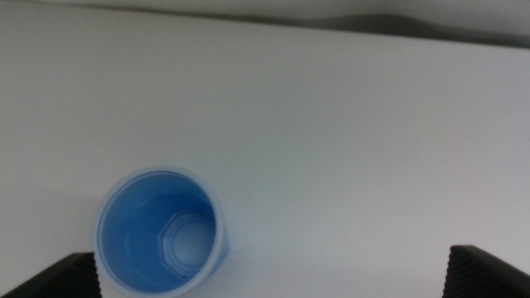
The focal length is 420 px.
forward reach from the gripper tips to the cup near (158, 235): 163 mm
L/R of the cup near (158, 235) w.r.t. gripper: left
